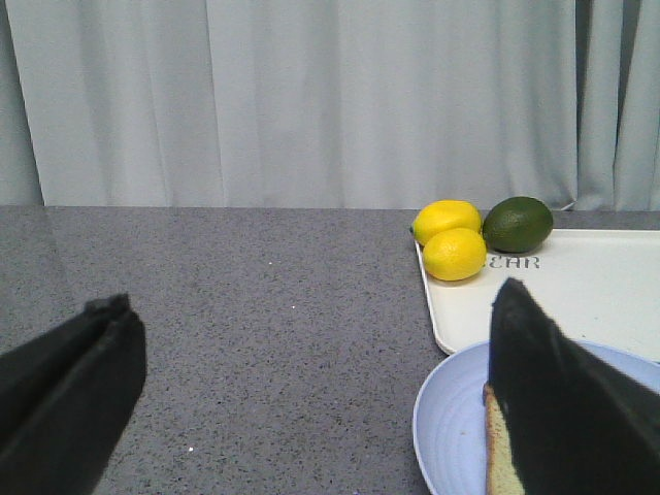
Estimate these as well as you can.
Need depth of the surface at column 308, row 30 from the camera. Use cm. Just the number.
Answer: 67.7
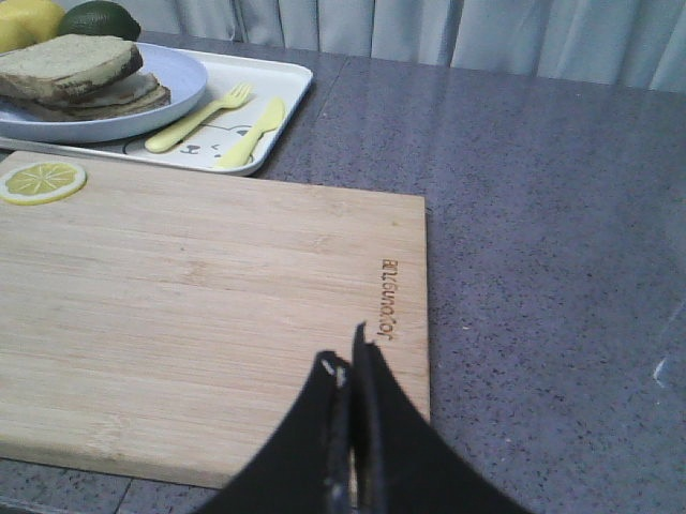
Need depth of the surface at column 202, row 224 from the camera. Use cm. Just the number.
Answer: 36.0
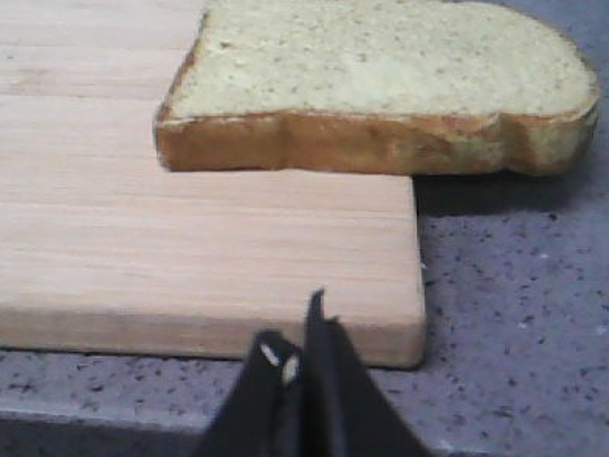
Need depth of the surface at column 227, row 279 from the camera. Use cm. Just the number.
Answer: 19.6
